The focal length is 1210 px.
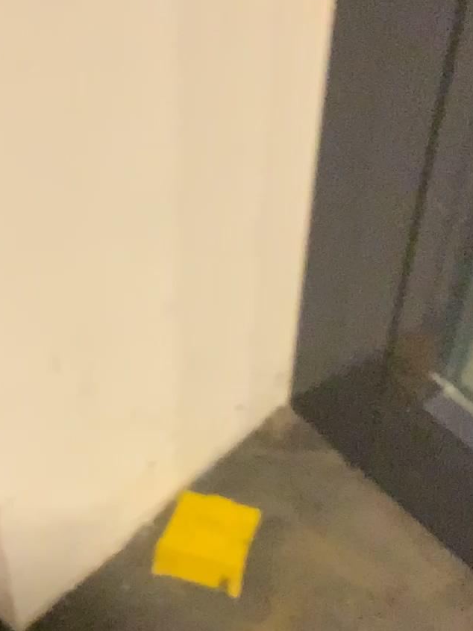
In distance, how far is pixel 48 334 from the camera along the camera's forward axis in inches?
42.8

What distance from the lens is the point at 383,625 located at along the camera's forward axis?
139cm

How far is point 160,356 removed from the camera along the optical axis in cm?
128

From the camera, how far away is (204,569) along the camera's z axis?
4.63 feet

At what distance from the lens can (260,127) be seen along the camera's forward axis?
118 cm

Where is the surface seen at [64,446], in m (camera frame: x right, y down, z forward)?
(-0.18, 0.13, 1.23)

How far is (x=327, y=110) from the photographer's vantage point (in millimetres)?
1241

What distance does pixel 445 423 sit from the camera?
1345 mm

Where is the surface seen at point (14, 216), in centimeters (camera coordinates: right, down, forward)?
(-18, -8, 96)

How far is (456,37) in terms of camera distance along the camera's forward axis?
1.05m

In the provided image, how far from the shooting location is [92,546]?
4.61 feet

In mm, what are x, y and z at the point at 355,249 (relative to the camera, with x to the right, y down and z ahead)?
(129, -71, 1323)
